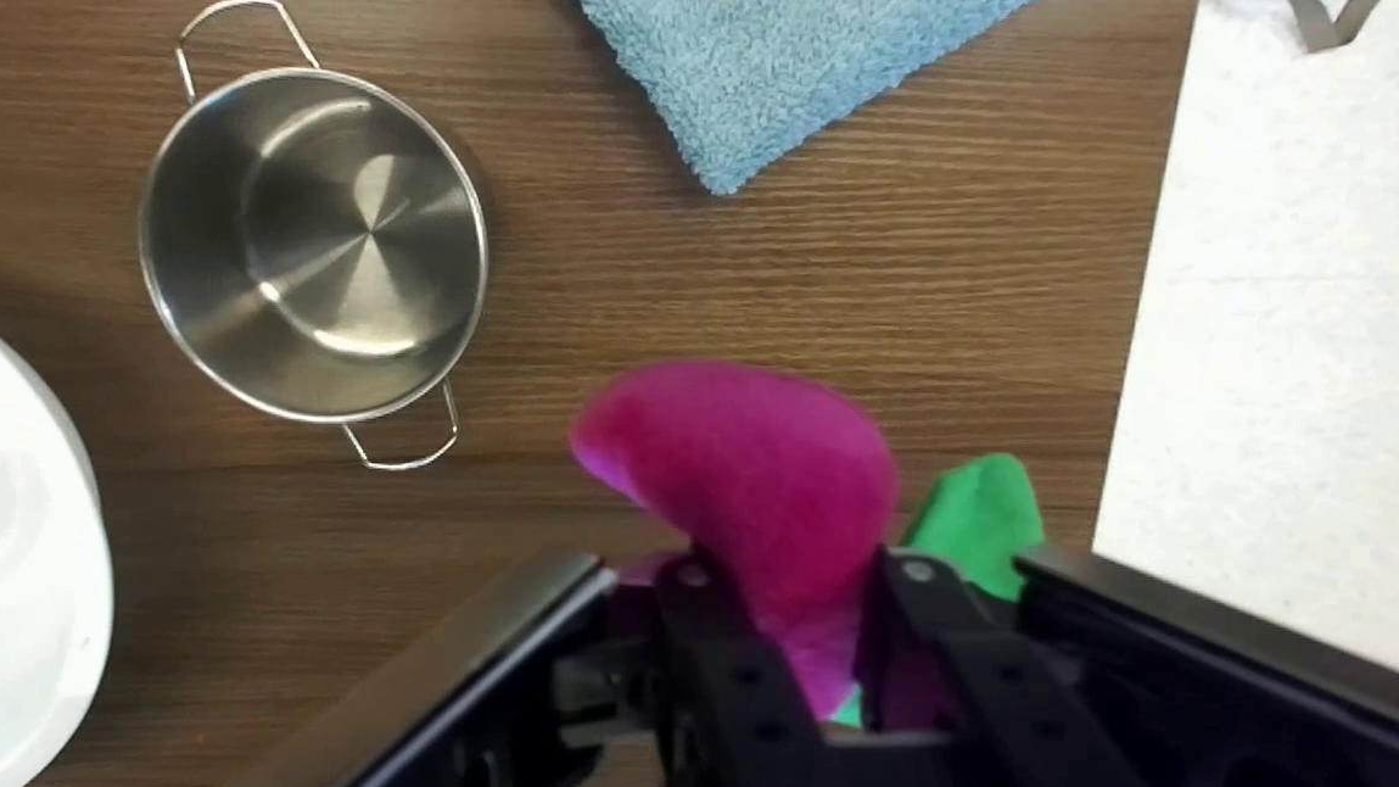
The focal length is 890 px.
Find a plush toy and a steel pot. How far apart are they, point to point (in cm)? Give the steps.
Plush toy: pixel (754, 475), depth ≈ 14.3 cm
Steel pot: pixel (315, 245), depth ≈ 30.3 cm
Difference across the image ≈ 14.4 cm
Depth difference = 30.3 − 14.3 = 16.0 cm
Total distance = √(difference across the image² + depth difference²) = √(14.4² + 16.0²) = 21.5 cm
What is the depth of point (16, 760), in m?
0.288
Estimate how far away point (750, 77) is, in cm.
28.3
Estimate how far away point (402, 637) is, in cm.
35.3
